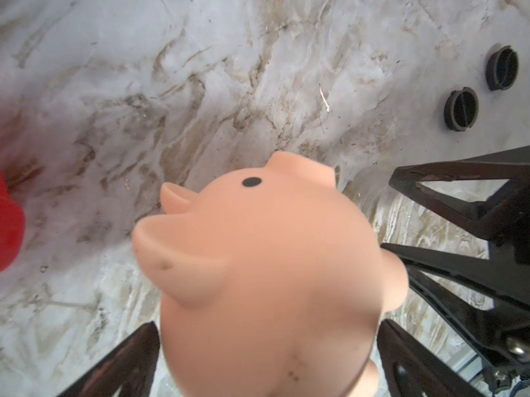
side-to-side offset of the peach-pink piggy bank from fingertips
right 0.3 centimeters
